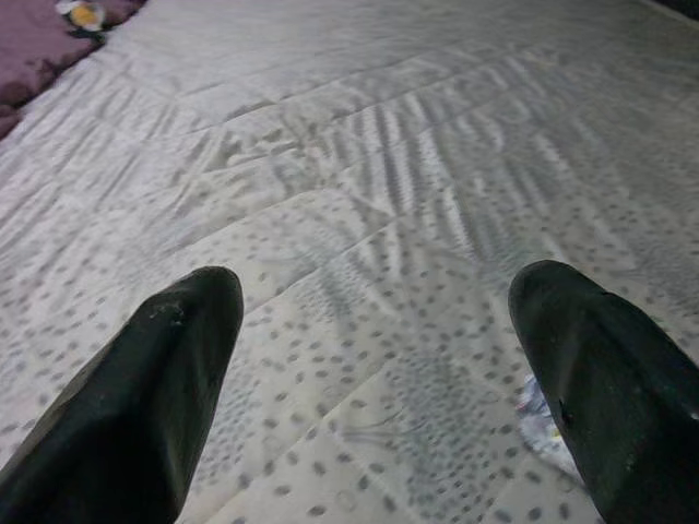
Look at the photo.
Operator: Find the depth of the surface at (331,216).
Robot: 41.4cm or so.
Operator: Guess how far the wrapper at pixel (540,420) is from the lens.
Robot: About 27.4cm.
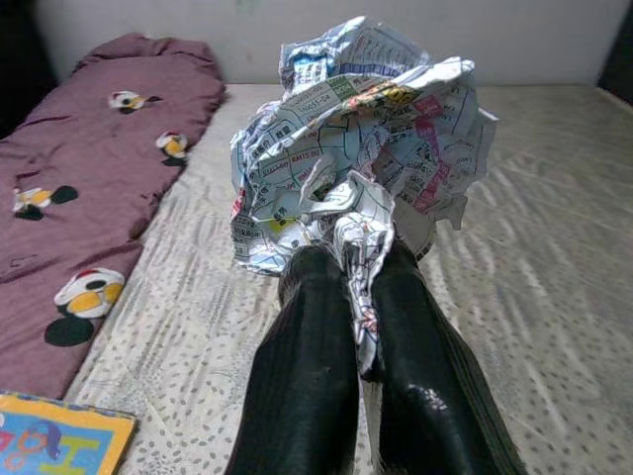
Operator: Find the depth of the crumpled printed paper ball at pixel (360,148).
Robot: 10.7cm or so.
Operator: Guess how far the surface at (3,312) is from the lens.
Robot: About 53.8cm.
